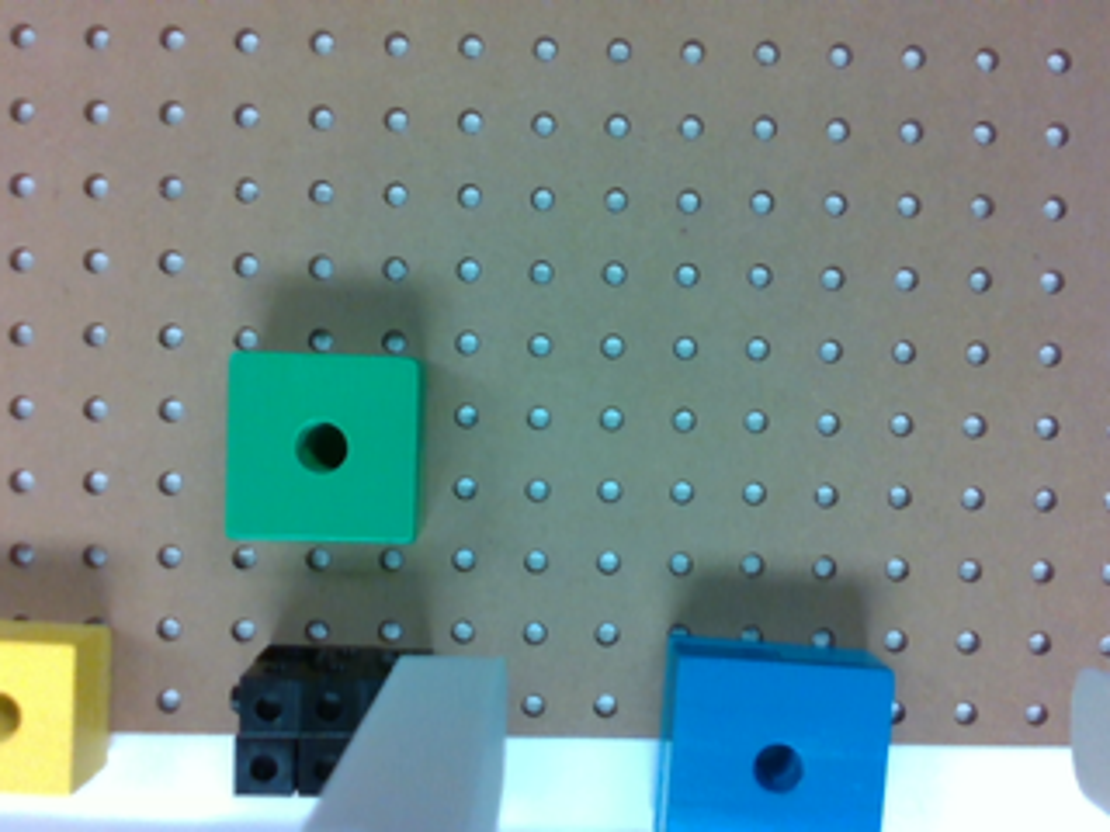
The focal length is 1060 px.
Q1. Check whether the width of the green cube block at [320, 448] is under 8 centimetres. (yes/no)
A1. yes

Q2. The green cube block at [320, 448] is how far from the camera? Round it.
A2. Relative to the camera, the green cube block at [320, 448] sits at a depth of 36 centimetres.

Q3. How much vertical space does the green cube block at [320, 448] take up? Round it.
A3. In this pose, the height of the green cube block at [320, 448] is 3 centimetres.

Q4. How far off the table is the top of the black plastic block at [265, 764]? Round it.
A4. Measured up from the table, the highest point of the black plastic block at [265, 764] is at 4 centimetres.

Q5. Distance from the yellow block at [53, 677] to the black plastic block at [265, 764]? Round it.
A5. The distance from the black plastic block at [265, 764] to the yellow block at [53, 677] is 7 centimetres.

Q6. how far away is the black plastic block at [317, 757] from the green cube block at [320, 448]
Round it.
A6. The estimated distance from the black plastic block at [317, 757] to the green cube block at [320, 448] is 10 centimetres.

